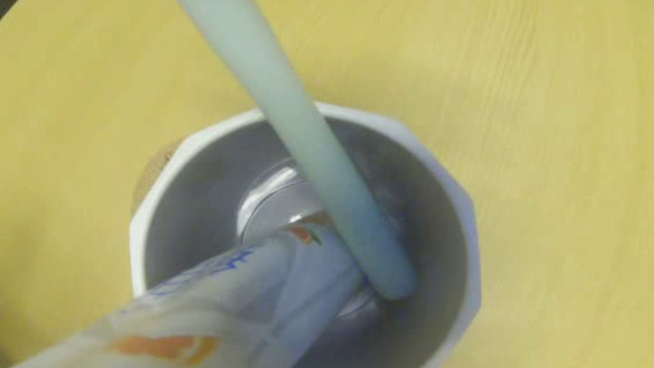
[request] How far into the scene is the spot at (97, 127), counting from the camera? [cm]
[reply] 20.0 centimeters.
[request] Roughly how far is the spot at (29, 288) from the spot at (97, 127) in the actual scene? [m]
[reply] 0.131 meters.
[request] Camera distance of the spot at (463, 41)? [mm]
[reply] 192 millimeters.
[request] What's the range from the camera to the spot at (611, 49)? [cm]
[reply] 18.4 centimeters.
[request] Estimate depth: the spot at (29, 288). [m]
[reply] 0.179 meters.
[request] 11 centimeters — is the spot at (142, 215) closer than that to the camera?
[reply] Yes.
